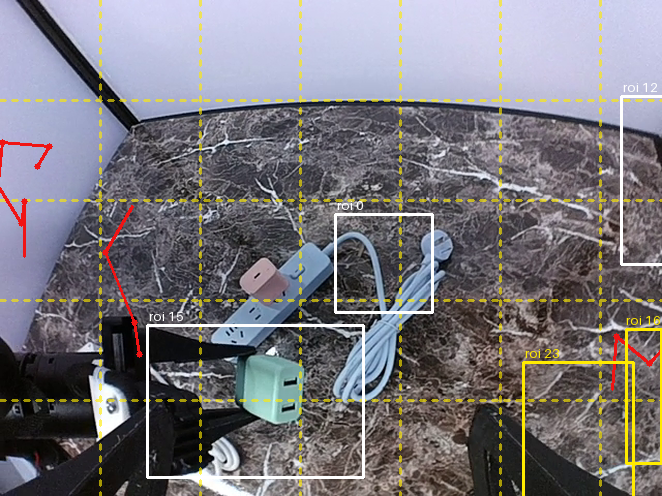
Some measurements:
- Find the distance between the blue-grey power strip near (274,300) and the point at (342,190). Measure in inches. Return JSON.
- {"answer_in": 7.2}
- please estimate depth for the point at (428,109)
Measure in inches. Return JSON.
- {"answer_in": 20.5}
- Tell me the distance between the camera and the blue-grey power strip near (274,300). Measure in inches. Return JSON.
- {"answer_in": 16.2}
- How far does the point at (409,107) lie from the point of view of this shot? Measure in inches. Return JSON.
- {"answer_in": 21.0}
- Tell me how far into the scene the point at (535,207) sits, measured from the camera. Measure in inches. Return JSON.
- {"answer_in": 15.6}
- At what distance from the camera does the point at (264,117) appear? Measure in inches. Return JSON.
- {"answer_in": 24.5}
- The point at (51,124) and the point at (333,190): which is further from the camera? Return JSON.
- {"answer": "point at (51,124)"}
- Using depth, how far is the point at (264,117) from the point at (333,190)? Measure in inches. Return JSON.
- {"answer_in": 9.4}
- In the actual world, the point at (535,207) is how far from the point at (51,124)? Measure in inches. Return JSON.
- {"answer_in": 37.4}
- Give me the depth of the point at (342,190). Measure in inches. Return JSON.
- {"answer_in": 19.4}
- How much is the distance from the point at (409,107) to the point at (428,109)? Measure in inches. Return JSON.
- {"answer_in": 1.3}
